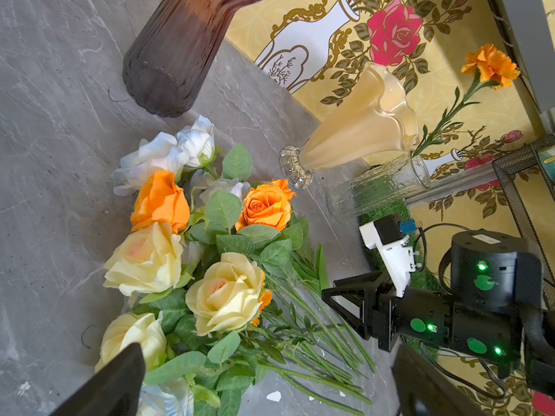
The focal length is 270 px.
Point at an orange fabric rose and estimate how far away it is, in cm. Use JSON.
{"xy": [161, 204], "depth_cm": 27.2}
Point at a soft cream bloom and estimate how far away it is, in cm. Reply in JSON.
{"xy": [224, 297], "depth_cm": 25.9}
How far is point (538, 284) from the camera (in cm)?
24.0
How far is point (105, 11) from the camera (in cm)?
39.0
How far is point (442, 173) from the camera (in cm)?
89.9
